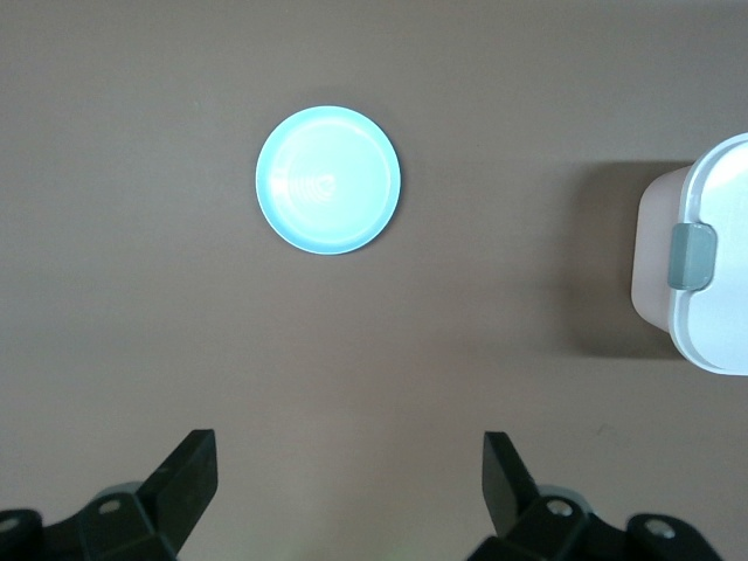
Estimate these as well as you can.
* **width of the light blue plate in scene (m):** 0.187
* **the light blue plate distance from viewpoint (m):** 0.587
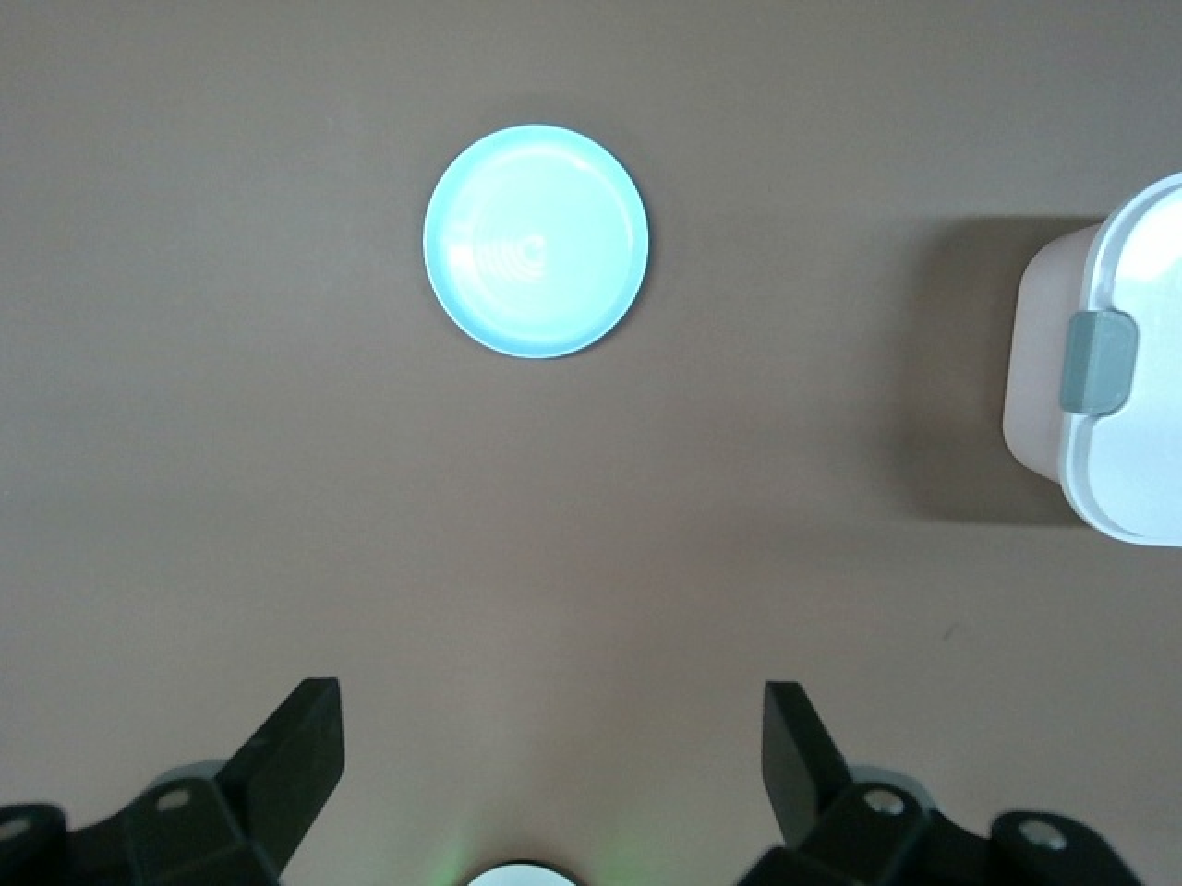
* **the light blue plate at (536,231) distance from viewpoint (m):** 0.597
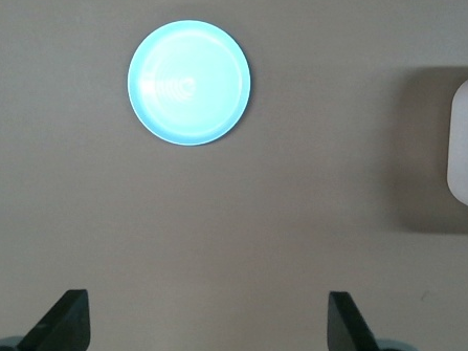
* **the light blue plate distance from viewpoint (m):** 0.623
